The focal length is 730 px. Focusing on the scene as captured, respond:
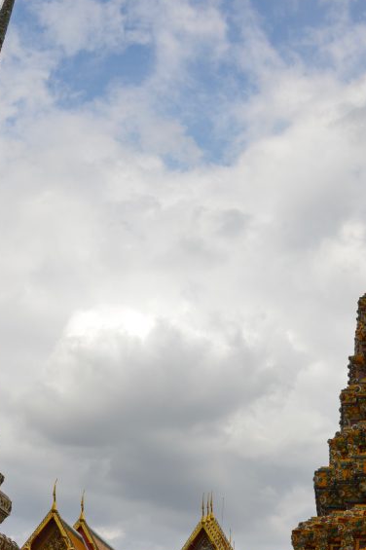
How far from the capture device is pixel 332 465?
12.4 m

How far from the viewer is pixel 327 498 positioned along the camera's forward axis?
12.6m

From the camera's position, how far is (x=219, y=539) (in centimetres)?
3253

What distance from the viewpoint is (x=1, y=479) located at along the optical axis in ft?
52.5

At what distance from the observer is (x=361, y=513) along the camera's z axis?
10.7 m

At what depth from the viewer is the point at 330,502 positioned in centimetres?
1252
